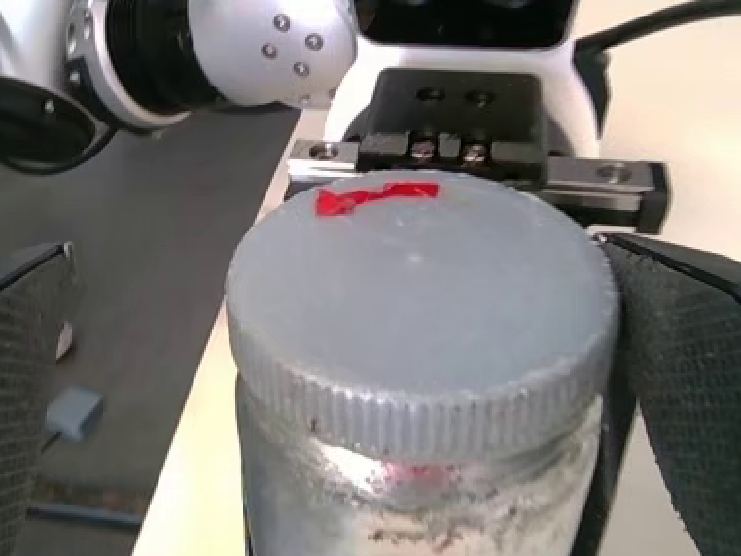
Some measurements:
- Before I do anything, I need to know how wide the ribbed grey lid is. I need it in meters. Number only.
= 0.044
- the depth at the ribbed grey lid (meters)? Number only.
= 0.083
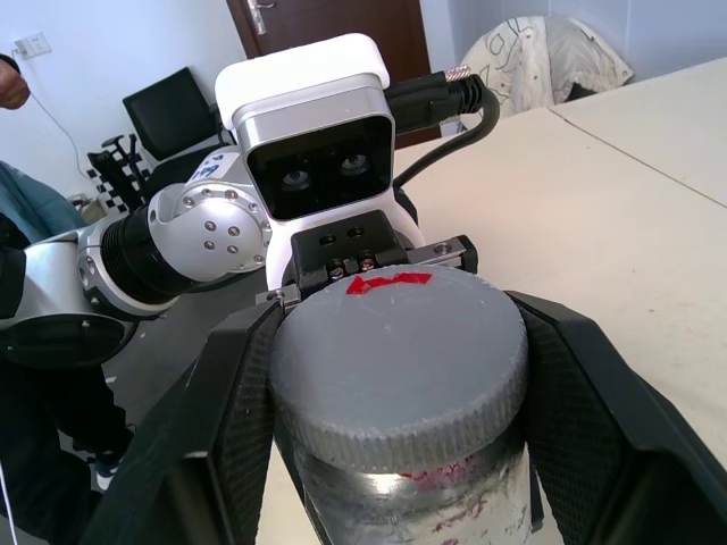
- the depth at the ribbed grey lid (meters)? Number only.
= 0.076
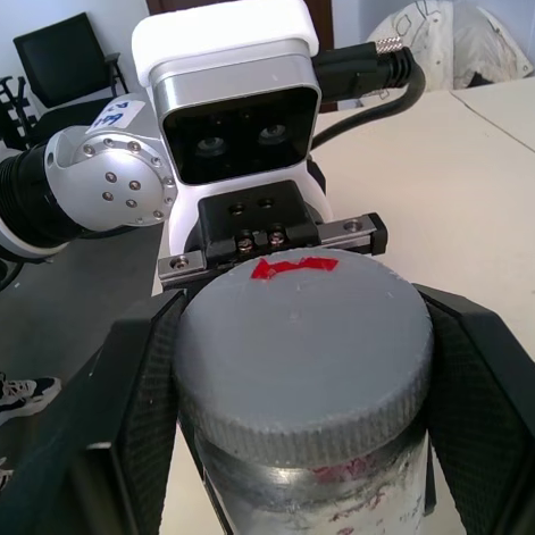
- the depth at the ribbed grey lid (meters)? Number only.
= 0.076
